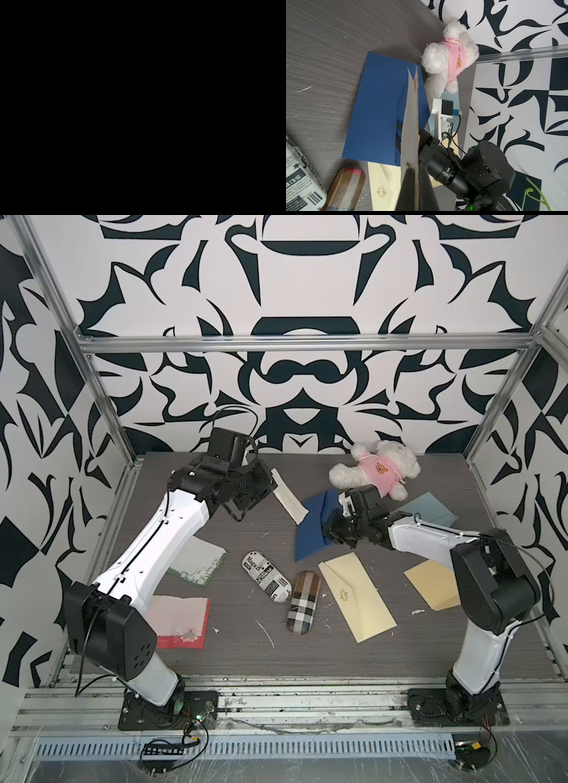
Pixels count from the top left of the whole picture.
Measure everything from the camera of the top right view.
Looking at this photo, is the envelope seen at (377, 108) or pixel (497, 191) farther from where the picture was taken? The envelope seen at (377, 108)
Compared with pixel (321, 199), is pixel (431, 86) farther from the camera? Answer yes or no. Yes
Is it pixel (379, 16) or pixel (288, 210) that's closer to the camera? Pixel (288, 210)
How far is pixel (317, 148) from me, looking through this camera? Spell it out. Twenty-seven centimetres
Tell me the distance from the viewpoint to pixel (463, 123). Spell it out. Seventy-four centimetres
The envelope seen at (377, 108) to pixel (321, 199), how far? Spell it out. Eighteen centimetres
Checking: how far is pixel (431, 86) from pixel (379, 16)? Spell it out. Twenty-one centimetres
